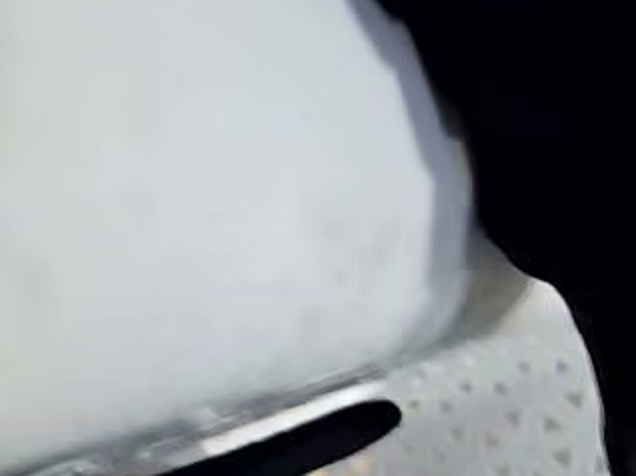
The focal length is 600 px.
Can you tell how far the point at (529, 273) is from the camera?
0.08 m
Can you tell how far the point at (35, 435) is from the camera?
0.06 m
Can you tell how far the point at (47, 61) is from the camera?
0.05 m
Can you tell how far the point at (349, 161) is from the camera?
0.07 m
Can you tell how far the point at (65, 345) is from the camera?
0.06 m
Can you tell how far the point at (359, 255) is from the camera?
0.08 m
